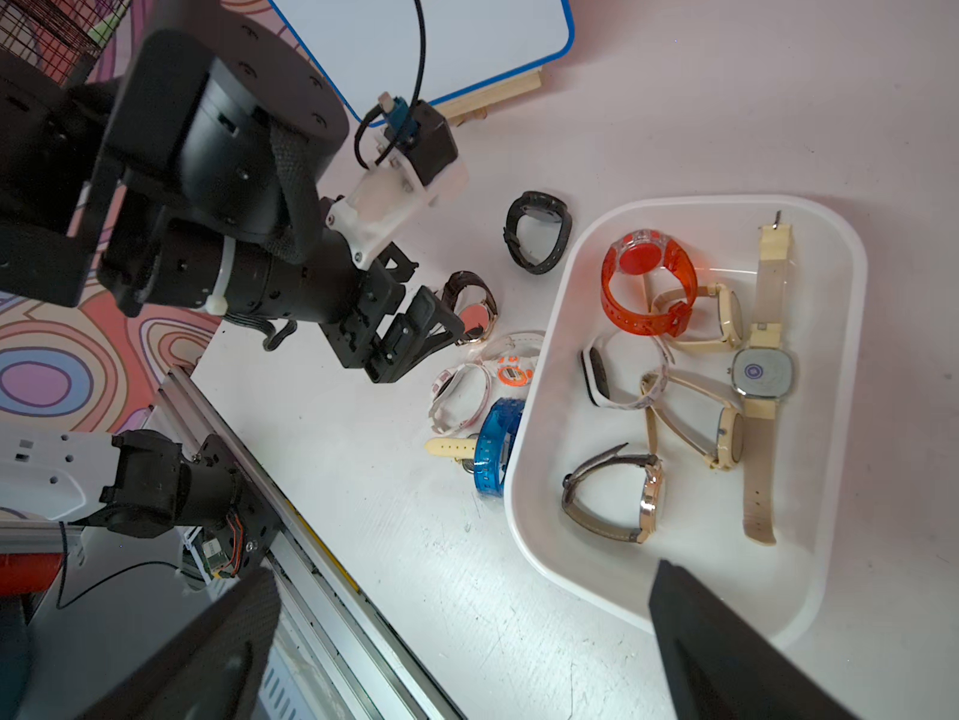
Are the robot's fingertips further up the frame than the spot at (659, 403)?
no
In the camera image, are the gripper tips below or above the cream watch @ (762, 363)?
below
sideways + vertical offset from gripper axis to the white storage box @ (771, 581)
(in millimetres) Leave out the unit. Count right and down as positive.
(+177, +128)
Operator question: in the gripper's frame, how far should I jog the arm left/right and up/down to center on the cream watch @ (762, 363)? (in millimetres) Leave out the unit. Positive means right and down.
(+195, +36)
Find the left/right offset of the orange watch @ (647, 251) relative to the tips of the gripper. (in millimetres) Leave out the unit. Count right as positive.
+131
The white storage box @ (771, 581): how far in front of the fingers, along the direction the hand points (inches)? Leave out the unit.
3.8
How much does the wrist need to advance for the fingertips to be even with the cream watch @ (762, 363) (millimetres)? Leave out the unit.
180
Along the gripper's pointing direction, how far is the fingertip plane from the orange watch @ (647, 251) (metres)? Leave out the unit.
0.246
